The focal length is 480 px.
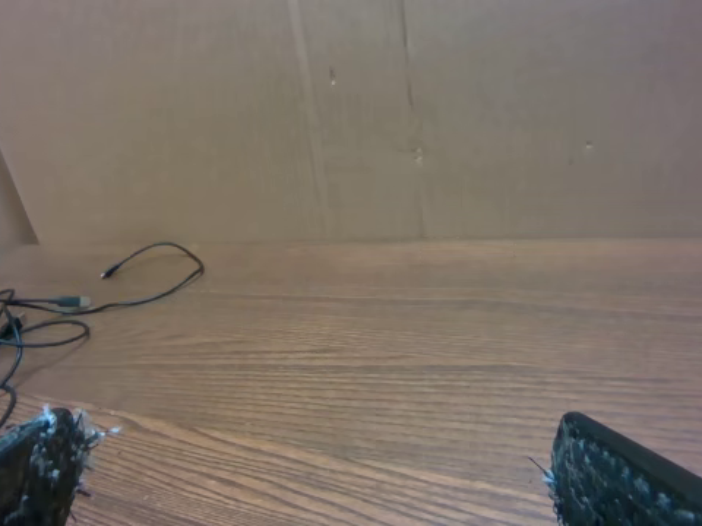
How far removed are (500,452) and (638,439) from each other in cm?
8.6

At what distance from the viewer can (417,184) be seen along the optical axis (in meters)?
0.627

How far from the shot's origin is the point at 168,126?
2.380ft

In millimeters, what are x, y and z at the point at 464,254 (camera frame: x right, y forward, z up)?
(138, 590, 10)

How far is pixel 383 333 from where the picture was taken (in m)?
0.464

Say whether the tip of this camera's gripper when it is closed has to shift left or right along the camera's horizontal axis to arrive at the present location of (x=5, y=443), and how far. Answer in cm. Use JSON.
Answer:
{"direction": "left", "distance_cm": 4.8}

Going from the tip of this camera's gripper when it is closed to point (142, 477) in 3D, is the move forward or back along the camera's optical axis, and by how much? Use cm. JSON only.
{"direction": "forward", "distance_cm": 24.7}

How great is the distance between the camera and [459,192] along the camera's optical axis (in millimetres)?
612

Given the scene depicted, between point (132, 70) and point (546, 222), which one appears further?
point (132, 70)

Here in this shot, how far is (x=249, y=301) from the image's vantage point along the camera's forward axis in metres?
0.572

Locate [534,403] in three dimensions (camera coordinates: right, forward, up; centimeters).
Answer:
(13.3, 35.1, -10.2)

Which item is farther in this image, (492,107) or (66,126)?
(66,126)

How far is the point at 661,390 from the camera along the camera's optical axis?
1.126ft

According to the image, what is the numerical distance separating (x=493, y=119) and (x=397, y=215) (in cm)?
17.3

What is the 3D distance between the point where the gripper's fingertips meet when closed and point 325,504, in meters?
0.237

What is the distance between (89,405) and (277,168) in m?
0.399

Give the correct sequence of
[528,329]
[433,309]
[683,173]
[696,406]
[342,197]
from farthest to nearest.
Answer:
[342,197] > [683,173] > [433,309] > [528,329] > [696,406]

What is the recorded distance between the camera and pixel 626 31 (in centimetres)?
48.8

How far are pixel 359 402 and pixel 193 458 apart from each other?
0.133 m

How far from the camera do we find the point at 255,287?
60.3 centimetres

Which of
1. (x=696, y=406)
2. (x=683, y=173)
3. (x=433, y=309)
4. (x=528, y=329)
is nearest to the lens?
(x=696, y=406)

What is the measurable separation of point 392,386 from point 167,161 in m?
0.558

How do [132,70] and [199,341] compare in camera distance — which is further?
[132,70]

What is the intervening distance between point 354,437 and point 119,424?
211 millimetres

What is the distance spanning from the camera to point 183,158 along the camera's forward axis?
0.740 metres

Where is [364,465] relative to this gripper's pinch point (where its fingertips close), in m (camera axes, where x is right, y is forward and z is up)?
(0.015, 0.229, -0.103)

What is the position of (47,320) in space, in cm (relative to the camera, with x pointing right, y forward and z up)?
(-40.8, 61.2, -7.8)
